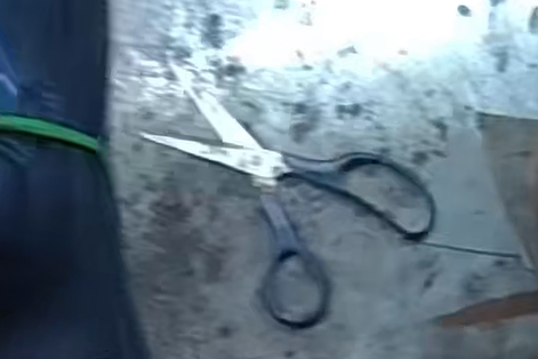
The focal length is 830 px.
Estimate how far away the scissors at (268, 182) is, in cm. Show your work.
Opposite edges: (172, 70), (327, 273)
True size across the line of sight ≈ 15.1 cm
Apparent size = √((327 - 172)² + (273 - 70)²) = 255 px
Distance from the camera = focal length × true size / apparent size = 830 × 15.1 / 255 = 49.1 cm
